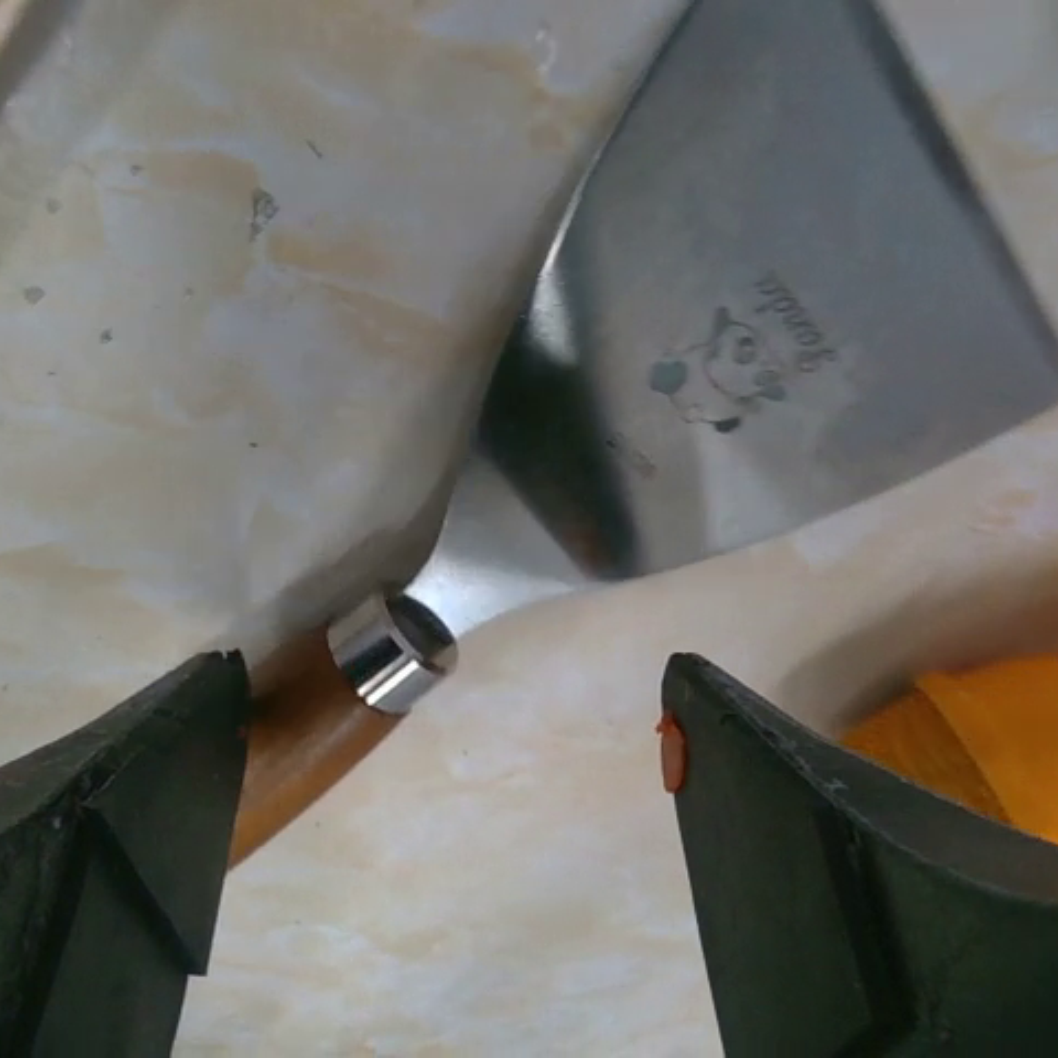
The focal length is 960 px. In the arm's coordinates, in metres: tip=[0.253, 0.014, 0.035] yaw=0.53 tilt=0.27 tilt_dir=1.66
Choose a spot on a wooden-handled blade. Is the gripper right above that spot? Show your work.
Wooden-handled blade: at (785, 309)
Spot straight below the gripper: (447, 655)
Error right in the picture ≈ 0.048 m
Error up in the picture ≈ 0.053 m
Picture right, in the arm's axes = (cos(yaw), sin(yaw)) = (cos(0.53), sin(0.53)) = (0.863, 0.506)
Picture up, in the arm's axes = (-sin(yaw), cos(yaw)) = (-0.506, 0.863)
Move = error right × picture right + error up × picture up = 0.048 × (0.863, 0.506) + 0.053 × (-0.506, 0.863) = (0.015, 0.070) m
Target = tip + move = (0.253, 0.014) + (0.015, 0.070) = (0.268, 0.084) m
Distance to move = √(0.015² + 0.070²) = 0.072 m
Lined up (within 0.02 m)? 0.072 ≥ 0.02, so no
